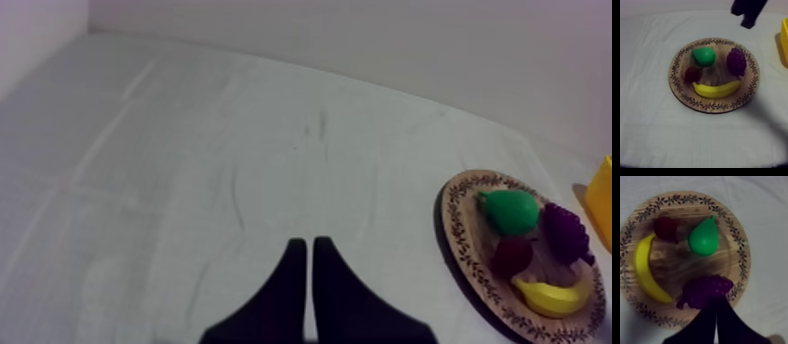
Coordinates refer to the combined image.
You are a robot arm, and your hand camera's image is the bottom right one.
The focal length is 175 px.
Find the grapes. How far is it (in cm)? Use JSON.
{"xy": [702, 291], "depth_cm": 33.4}
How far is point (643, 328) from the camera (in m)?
0.335
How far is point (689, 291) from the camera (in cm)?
33.0
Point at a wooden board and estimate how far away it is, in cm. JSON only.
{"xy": [681, 263], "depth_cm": 36.8}
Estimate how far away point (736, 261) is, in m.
0.405
